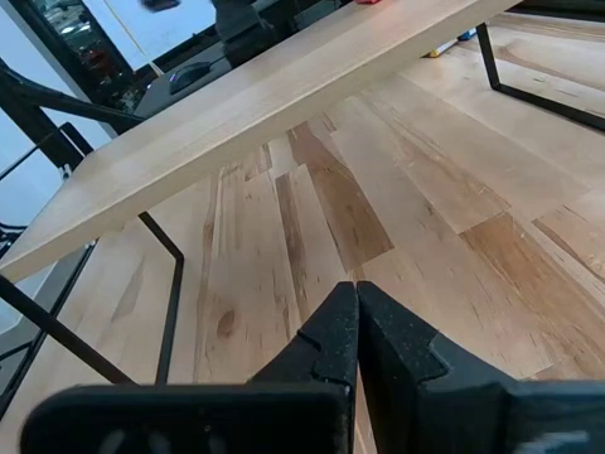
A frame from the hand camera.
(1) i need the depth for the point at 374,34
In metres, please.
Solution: Roughly 0.24 metres.
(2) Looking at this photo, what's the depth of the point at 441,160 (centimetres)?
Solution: Roughly 38 centimetres.
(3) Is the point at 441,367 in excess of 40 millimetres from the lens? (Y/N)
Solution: Y.
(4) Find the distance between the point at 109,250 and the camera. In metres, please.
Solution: About 0.61 metres from the camera.
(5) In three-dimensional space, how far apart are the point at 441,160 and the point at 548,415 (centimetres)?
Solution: Estimated: 37 centimetres.
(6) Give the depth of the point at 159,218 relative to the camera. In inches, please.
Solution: Maybe 24 inches.
